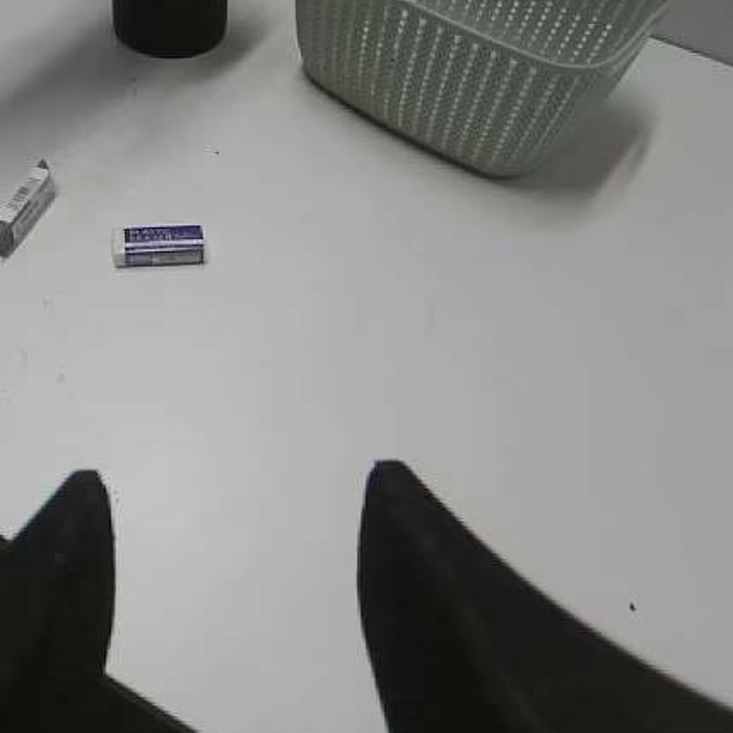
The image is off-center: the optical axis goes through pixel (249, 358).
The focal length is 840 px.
Query: Tell me where the eraser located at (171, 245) is, measured from the fingertips: x, y, z in centimeters, camera axes x right, y down, z forward.
Result: (-4.0, -8.5, 31.8)
